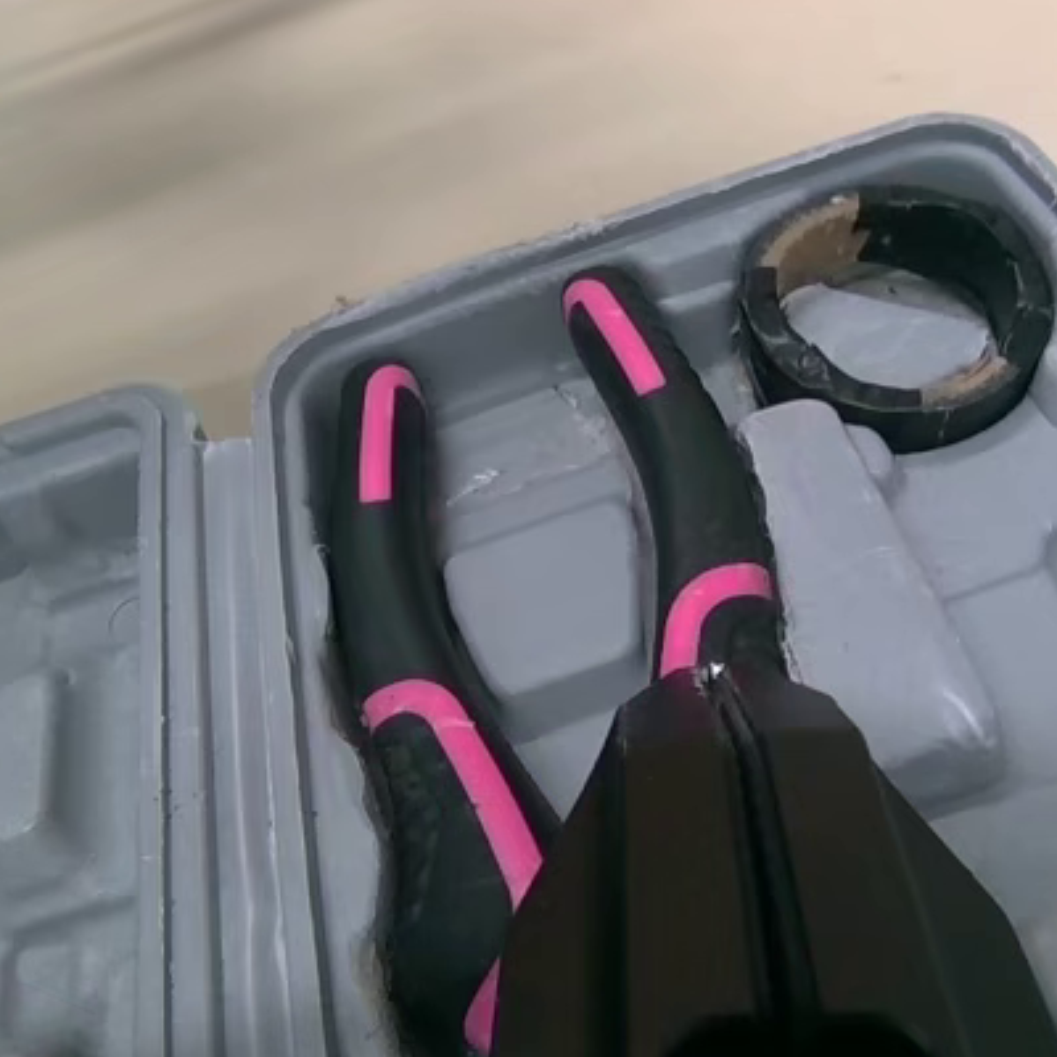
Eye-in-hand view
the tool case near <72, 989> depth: 11.7 cm
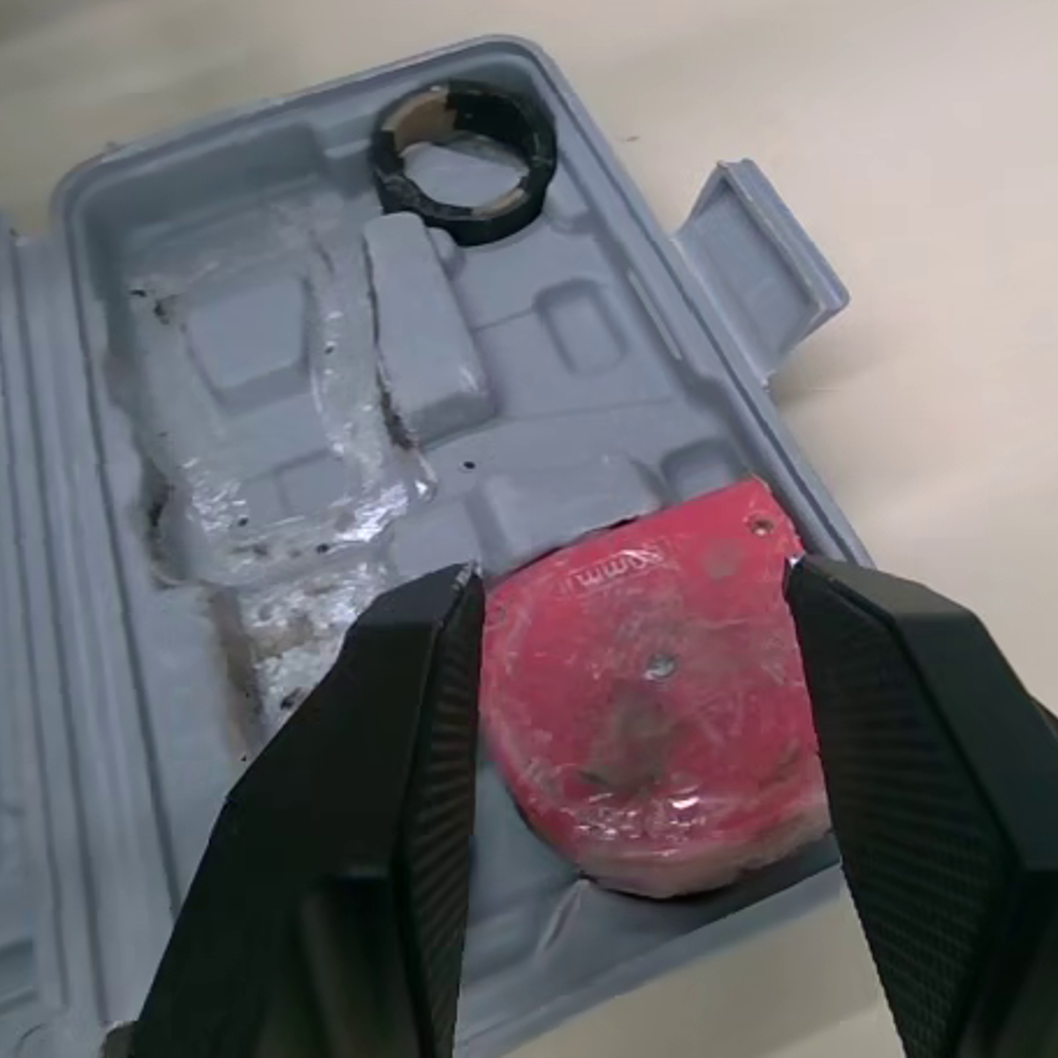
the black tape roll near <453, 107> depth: 21.9 cm
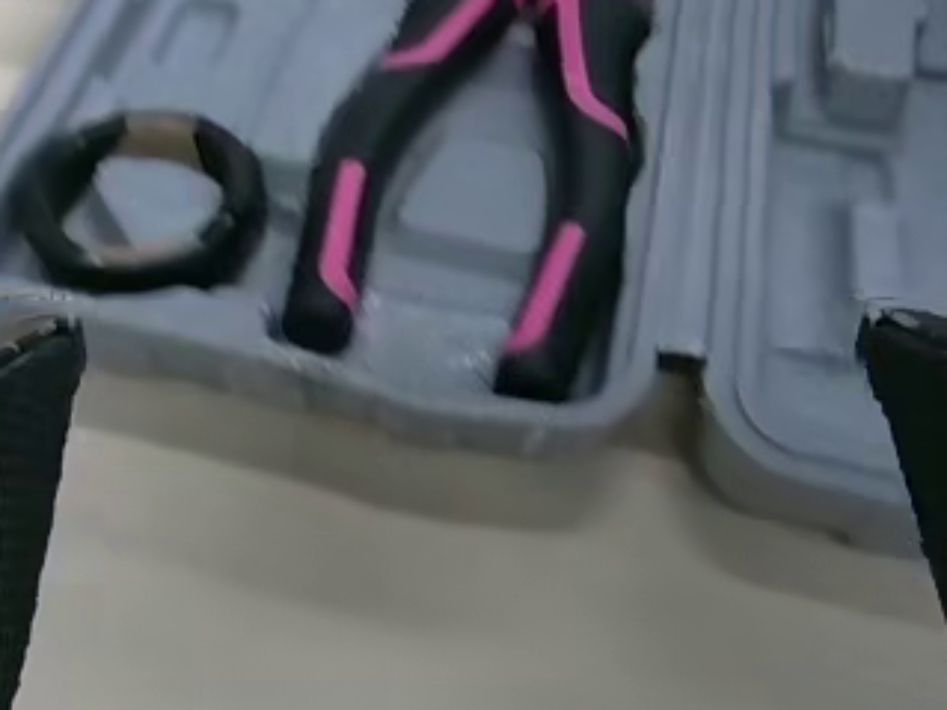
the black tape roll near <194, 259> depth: 19.7 cm
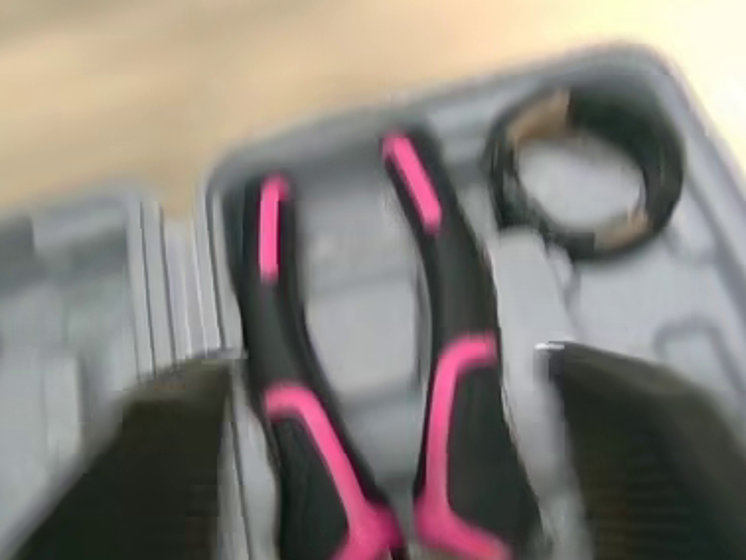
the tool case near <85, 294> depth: 20.0 cm
